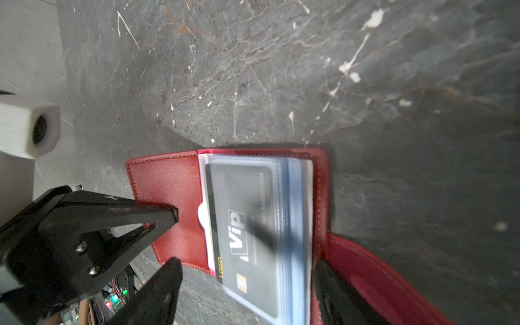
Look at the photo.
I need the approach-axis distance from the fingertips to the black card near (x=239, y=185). 3.1 cm in the pointing direction.
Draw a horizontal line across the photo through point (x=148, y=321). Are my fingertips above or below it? The fingertips appear above point (x=148, y=321) in the photo.
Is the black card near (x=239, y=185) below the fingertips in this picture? No.
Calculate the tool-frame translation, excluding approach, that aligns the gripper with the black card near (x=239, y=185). It's 0.5 cm left and 2.6 cm up.
